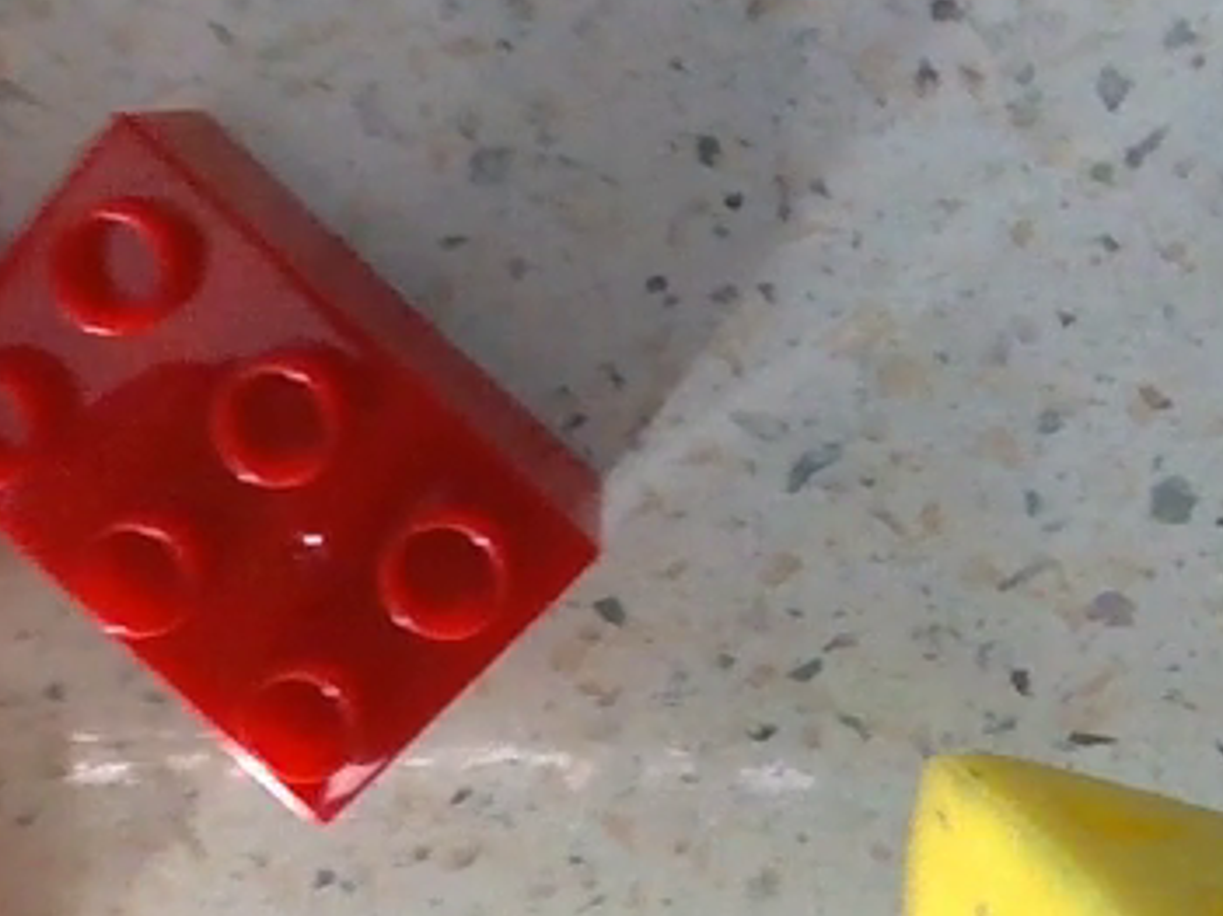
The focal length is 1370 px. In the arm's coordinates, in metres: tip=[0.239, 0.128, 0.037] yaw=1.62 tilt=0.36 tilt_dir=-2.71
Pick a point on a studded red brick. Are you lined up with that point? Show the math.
Studded red brick: pixel (267, 501)
Where the gripper would land: (449, 764)
Offset right in the picture: about -0.013 m
Offset up in the picture: about 0.021 m
Picture right, in the arm's axes = (cos(yaw), sin(yaw)) = (cos(1.62), sin(1.62)) = (-0.049, 0.999)
Picture up, in the arm's axes = (-sin(yaw), cos(yaw)) = (-0.999, -0.049)
Move = offset right * picture right + offset up * picture up = -0.013 * (-0.049, 0.999) + 0.021 * (-0.999, -0.049) = (-0.020, -0.014) m
New position = tip + move = (0.239, 0.128) + (-0.020, -0.014) = (0.219, 0.114) m
Length of the move = sqrt((-0.020)^2 + (-0.014)^2) = 0.024 m
Lined up (within 0.02 m)? 0.024 >= 0.02, so no
